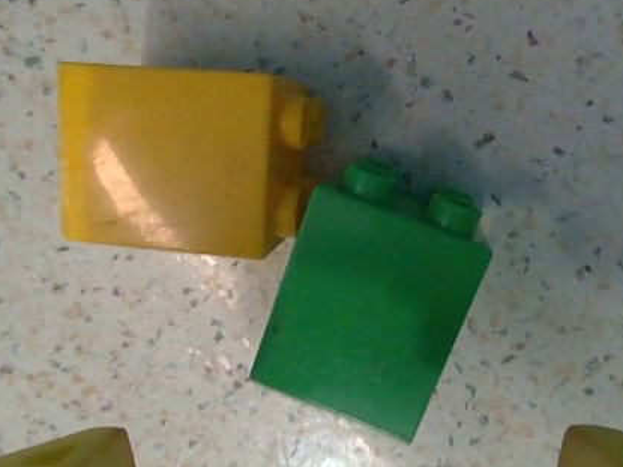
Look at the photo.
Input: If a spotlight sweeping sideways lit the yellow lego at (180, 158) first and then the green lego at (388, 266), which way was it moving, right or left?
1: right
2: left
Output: 1
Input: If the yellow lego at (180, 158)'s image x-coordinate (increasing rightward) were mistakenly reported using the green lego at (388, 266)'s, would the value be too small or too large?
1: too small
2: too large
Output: 2
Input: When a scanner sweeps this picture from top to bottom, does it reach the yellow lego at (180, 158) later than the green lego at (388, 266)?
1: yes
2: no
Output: 2
